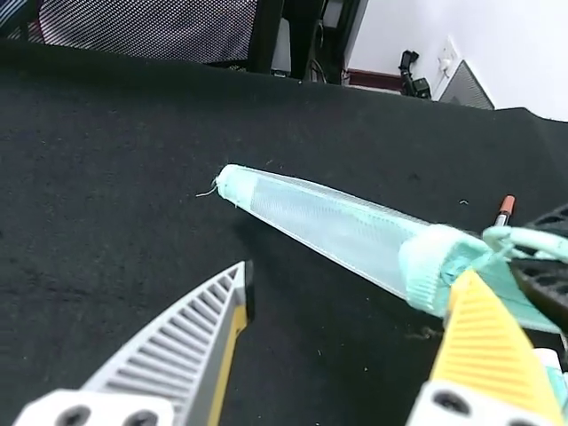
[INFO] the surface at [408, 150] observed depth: 16.1 in
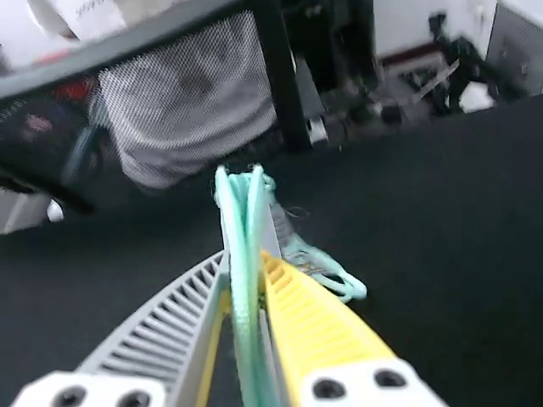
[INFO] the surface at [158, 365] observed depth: 3.3 in
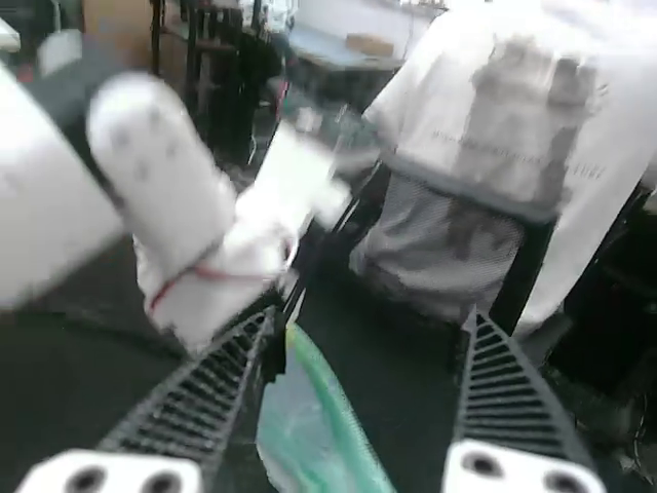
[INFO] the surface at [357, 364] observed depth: 19.5 in
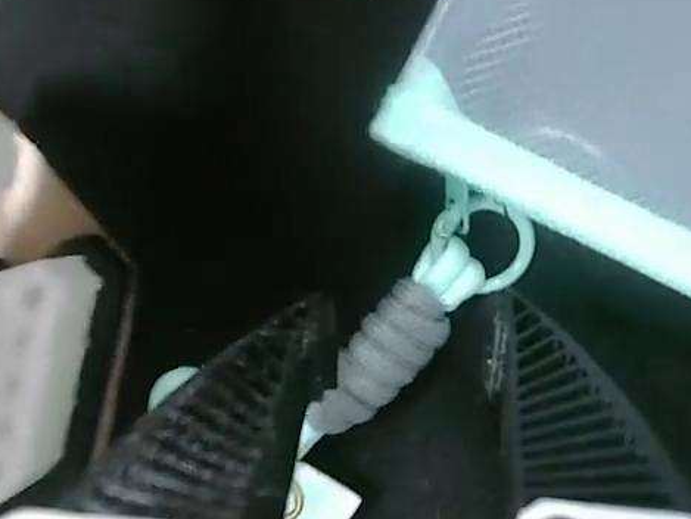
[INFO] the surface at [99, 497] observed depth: 3.4 in
